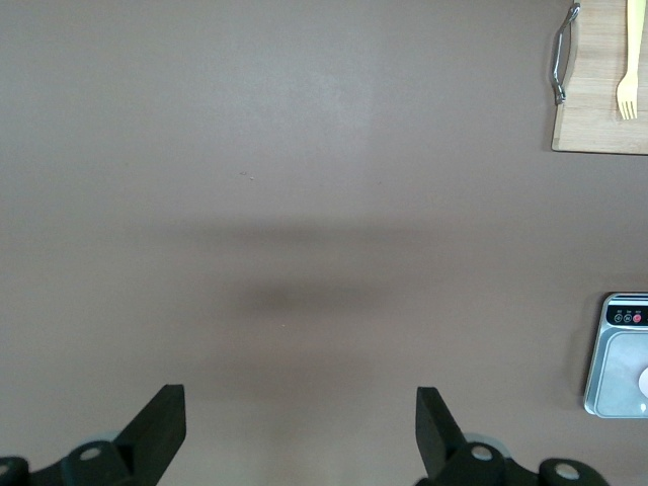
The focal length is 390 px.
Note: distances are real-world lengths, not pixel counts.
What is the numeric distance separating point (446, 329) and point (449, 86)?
34.2 centimetres

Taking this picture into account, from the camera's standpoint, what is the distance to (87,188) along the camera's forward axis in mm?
516

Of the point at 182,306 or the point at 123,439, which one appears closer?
the point at 123,439

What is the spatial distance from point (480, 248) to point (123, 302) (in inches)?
20.27

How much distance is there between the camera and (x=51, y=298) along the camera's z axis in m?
0.548

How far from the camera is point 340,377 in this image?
23.51 inches

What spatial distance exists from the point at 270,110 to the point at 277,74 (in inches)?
1.79

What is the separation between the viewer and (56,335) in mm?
561

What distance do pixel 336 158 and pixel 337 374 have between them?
0.319m

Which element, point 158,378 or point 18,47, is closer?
point 18,47

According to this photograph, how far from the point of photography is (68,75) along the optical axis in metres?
0.483

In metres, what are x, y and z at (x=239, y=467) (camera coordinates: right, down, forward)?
(-0.141, 0.354, 0.626)

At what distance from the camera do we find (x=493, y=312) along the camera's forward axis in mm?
584

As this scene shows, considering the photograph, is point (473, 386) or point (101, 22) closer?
point (101, 22)

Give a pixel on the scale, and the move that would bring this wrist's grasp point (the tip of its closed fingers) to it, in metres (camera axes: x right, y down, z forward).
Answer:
[620,356], offset (0.446, 0.101, 0.414)

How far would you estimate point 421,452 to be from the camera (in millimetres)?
141

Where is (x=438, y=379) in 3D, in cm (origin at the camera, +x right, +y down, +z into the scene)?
(17.3, 20.4, 60.6)

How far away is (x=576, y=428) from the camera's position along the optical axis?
0.639 m
